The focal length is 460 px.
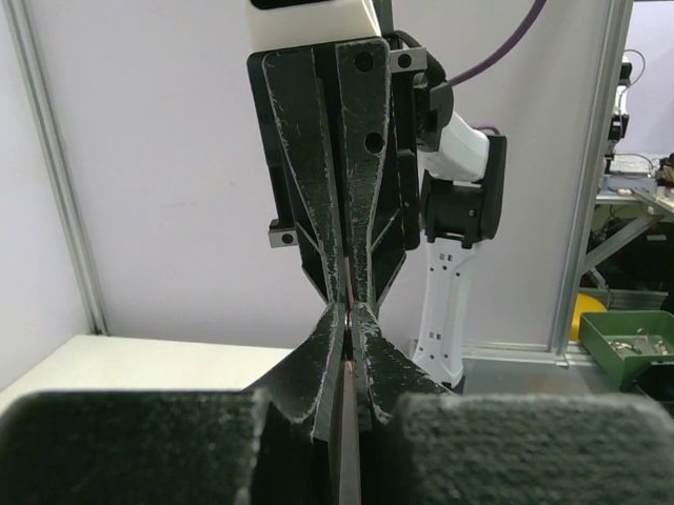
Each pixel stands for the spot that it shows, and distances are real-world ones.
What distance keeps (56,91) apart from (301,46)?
2.789 feet

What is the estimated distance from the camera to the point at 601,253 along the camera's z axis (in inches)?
81.73

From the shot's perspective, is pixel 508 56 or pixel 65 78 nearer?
pixel 508 56

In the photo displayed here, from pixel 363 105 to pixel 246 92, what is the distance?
0.675 m

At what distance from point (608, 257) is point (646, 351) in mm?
1622

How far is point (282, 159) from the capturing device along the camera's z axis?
21.3 cm

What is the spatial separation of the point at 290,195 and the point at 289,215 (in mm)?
23

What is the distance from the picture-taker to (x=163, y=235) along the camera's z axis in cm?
93.2

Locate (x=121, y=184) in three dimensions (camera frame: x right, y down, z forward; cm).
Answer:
(-41.8, -13.2, 90.3)

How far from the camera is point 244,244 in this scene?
91.4 cm

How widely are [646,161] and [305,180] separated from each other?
259.9 centimetres

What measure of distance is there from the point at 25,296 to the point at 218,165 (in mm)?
430

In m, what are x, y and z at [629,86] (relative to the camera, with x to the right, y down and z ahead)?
(1.733, -0.984, 2.613)

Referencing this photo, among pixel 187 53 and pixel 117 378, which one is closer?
pixel 187 53

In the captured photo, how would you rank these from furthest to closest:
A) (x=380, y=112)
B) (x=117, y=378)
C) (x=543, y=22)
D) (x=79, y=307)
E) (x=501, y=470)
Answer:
(x=79, y=307), (x=117, y=378), (x=543, y=22), (x=380, y=112), (x=501, y=470)

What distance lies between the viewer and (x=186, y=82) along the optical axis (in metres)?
0.809

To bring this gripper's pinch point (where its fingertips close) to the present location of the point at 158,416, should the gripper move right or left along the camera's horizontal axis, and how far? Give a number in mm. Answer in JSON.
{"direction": "left", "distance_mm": 18}

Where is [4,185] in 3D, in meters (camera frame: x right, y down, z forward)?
(-0.566, -0.114, 0.796)

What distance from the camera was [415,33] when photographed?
0.714 m

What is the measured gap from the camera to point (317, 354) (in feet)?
0.323

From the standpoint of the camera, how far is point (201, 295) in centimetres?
97.1

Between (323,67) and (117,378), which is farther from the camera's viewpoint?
(117,378)

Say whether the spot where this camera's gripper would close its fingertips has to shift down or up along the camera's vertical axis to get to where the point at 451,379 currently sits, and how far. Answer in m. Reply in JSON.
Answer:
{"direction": "down", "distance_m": 0.146}

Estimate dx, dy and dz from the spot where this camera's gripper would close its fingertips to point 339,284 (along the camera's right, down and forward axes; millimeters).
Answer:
(-4, -8, 15)

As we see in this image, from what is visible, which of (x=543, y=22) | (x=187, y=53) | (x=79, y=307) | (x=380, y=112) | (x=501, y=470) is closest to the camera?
(x=501, y=470)

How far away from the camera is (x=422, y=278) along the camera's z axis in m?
0.877

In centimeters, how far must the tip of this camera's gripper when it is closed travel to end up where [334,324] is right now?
3.0
